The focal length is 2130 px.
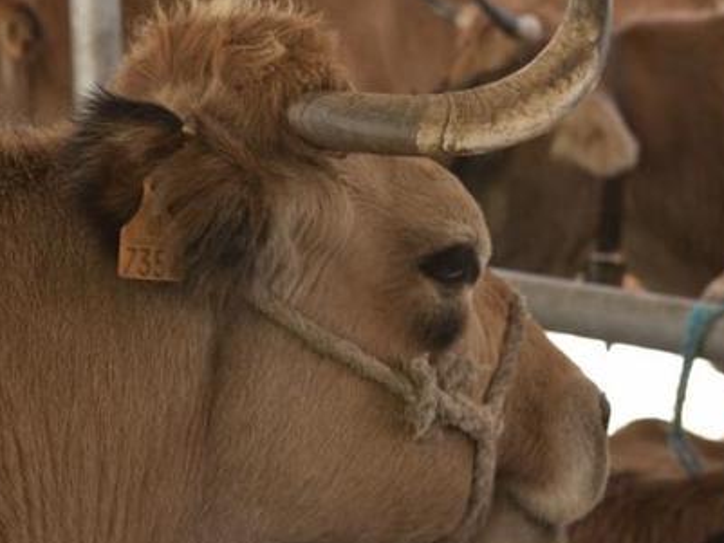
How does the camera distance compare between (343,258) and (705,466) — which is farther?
(705,466)

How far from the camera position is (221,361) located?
2361mm

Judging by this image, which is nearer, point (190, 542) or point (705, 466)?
point (190, 542)

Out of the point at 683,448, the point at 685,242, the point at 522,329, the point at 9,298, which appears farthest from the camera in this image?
the point at 685,242

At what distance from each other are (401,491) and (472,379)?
163 mm

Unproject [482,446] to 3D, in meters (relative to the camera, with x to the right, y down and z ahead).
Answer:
(0.14, 0.21, 2.56)

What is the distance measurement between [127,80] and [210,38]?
0.38ft

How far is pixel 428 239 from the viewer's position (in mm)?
2464

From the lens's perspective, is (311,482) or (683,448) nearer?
(311,482)

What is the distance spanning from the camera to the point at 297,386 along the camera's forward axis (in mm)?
2375

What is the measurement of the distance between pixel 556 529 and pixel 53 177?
2.70ft

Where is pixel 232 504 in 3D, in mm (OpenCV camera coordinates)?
(-147, 263, 2403)

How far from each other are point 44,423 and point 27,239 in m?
0.20

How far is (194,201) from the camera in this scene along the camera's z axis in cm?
225

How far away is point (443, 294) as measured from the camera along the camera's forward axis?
249 centimetres

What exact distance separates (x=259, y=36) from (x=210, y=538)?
22.8 inches

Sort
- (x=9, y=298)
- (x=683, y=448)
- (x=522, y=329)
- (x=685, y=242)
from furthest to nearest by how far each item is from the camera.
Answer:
(x=685, y=242), (x=683, y=448), (x=522, y=329), (x=9, y=298)

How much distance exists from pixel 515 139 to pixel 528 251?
371cm

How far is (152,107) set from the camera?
223 cm

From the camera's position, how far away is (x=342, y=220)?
2390 mm

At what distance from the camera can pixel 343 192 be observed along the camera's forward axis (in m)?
2.41

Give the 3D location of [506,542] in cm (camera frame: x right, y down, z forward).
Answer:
(18, 34, 268)

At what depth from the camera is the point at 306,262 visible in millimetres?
2373
